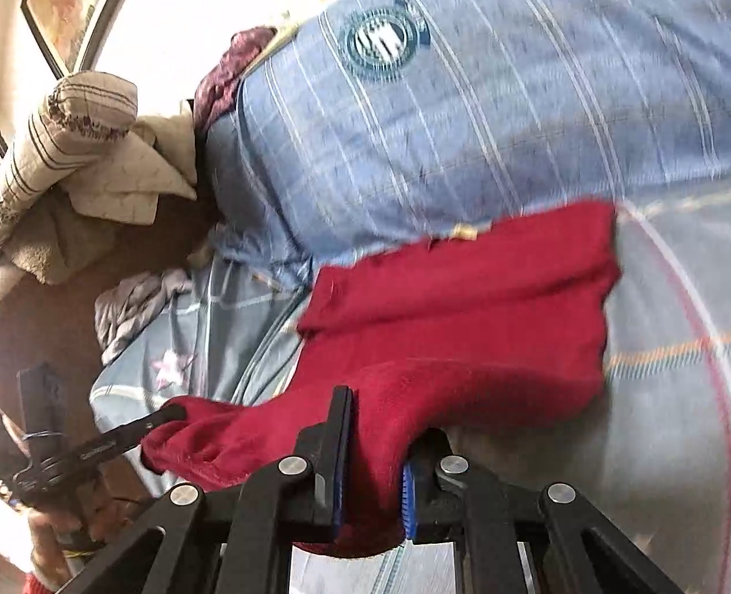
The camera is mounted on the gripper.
Q1. Figure out the depth difference between pixel (508, 280) and the closer pixel (213, 534)
[A] 425 mm
[B] 254 mm
[C] 152 mm
A1. [B] 254 mm

Q2. Figure out the depth difference between pixel (597, 255) and the closer pixel (358, 455)
[A] 78 mm
[B] 164 mm
[C] 37 mm
A2. [B] 164 mm

Q3. Figure out the depth difference between pixel (341, 246) and the closer pixel (533, 99)
[A] 265 mm
[B] 572 mm
A3. [A] 265 mm

Q4. Next, the distance between pixel (597, 255) and pixel (341, 246).
[A] 283 mm
[B] 459 mm
A4. [B] 459 mm

Q5. Tell me the distance from the camera to pixel (286, 351).
[A] 512 mm
[B] 915 mm
A5. [A] 512 mm

Q6. How far do you reckon pixel (508, 280) is from pixel (358, 455)?
[A] 183 mm
[B] 270 mm
A6. [B] 270 mm

